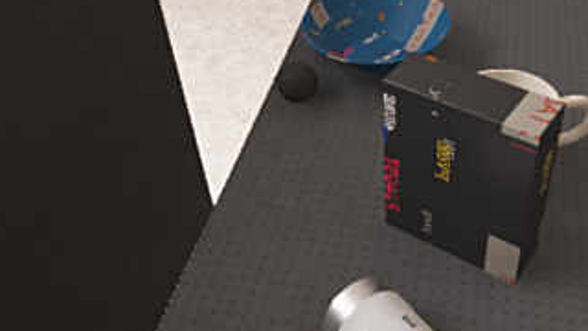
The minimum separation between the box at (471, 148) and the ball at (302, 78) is 6 in.
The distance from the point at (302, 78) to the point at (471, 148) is 10 in.
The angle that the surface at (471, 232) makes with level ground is 90°.
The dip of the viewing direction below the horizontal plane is 42°.
